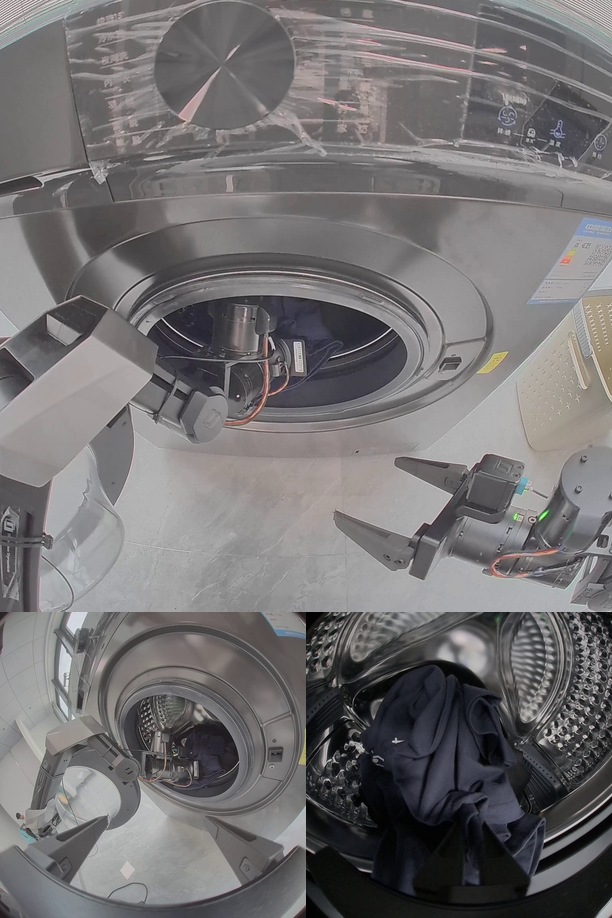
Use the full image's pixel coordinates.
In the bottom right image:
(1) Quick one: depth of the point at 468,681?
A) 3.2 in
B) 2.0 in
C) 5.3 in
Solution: C)
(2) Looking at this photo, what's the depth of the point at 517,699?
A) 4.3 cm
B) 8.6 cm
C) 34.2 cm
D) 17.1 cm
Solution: D)
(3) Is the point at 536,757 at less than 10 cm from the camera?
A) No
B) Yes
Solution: A)
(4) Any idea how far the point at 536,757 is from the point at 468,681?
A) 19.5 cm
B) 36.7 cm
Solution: A)
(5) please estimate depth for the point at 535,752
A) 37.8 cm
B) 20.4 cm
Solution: B)
